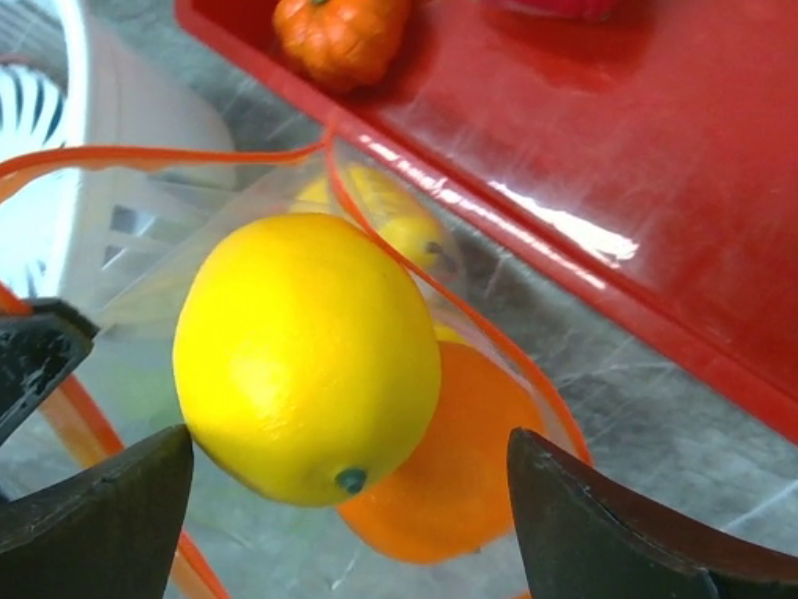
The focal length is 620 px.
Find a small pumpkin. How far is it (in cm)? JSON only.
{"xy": [339, 30], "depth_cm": 35.0}
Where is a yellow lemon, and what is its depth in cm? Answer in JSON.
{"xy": [306, 357], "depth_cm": 13.2}
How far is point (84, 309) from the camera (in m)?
0.323
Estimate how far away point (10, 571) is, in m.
0.076
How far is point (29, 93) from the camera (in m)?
0.442
